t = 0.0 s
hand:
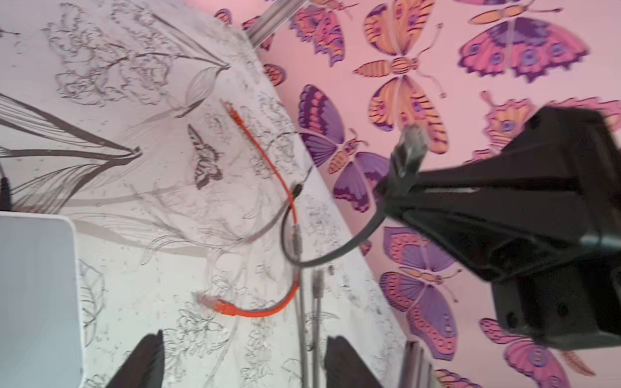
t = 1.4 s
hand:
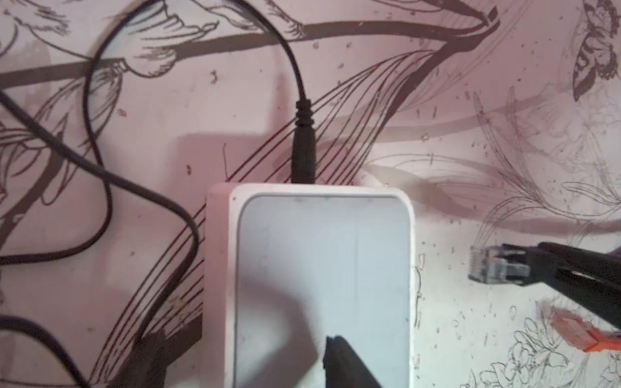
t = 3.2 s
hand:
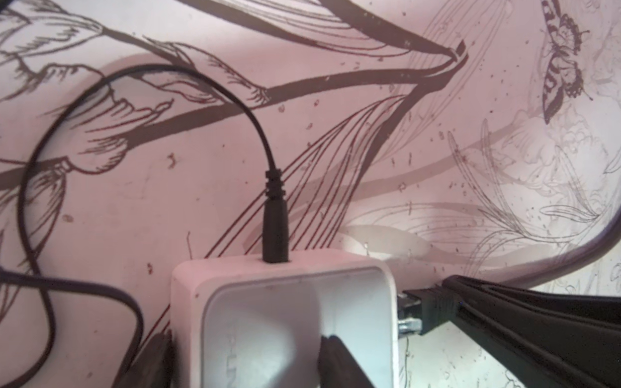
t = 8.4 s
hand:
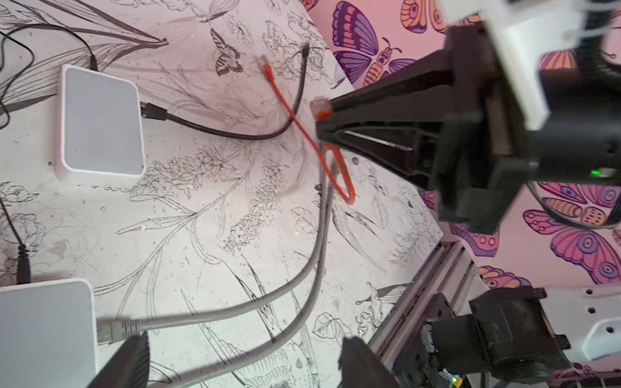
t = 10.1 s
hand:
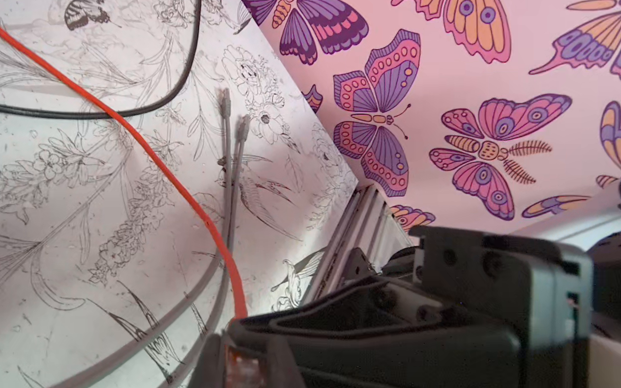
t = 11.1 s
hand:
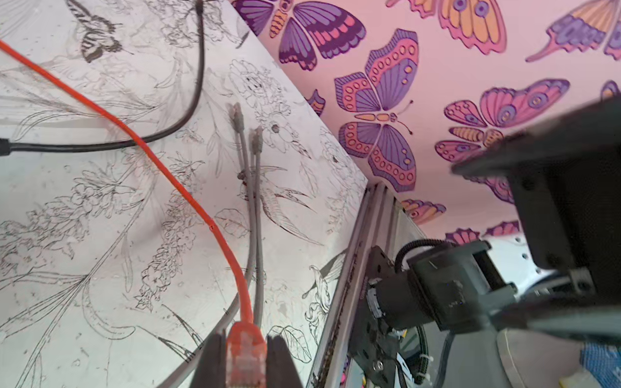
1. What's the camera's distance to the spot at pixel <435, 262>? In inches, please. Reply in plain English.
The camera is 16.6 inches from the spot at pixel <435, 262>.
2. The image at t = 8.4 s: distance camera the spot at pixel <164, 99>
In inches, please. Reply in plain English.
The depth is 13.9 inches.
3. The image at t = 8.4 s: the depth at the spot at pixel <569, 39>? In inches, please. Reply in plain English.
Close to 6.4 inches.
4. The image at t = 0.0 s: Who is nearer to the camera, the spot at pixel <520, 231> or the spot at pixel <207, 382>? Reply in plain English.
Should be the spot at pixel <520, 231>.
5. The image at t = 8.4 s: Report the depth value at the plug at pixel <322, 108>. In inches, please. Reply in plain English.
Depth: 8.7 inches.
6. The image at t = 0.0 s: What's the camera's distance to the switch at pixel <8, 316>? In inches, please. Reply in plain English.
Estimated at 6.3 inches.
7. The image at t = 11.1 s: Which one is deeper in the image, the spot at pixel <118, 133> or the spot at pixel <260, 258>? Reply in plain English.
My answer is the spot at pixel <260, 258>.
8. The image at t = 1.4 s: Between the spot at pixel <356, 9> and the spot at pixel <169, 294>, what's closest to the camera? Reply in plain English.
The spot at pixel <169, 294> is nearer the lens.
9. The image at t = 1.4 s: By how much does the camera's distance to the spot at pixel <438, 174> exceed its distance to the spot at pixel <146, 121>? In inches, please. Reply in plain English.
Something like 2.9 inches.
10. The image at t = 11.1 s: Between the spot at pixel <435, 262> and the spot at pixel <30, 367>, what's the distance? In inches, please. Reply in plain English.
Somewhere around 15.2 inches.
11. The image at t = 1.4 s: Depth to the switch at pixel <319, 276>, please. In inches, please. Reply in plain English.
Depth: 4.2 inches.
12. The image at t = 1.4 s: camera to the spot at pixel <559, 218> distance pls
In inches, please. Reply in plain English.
Maybe 8.8 inches.
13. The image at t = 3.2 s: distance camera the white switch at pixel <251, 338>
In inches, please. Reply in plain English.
It's about 3.4 inches away.
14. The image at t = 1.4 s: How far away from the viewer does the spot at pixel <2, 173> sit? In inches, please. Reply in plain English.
2.9 inches from the camera.
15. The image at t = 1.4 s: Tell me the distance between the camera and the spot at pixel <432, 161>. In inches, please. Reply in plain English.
It's 6.5 inches away.
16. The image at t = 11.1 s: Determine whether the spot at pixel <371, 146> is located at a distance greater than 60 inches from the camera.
nope
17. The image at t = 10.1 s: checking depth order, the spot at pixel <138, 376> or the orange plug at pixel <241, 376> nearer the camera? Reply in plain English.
The closer one is the orange plug at pixel <241, 376>.
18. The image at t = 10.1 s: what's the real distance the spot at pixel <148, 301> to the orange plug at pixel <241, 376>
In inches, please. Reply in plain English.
approx 8.1 inches
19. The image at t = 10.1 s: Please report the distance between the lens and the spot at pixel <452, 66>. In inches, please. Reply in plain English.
That's 24.0 inches.
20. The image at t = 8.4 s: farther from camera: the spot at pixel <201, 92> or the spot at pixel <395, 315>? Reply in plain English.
That would be the spot at pixel <395, 315>.
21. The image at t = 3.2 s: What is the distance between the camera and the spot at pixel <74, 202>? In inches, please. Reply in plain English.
3.2 inches or so.
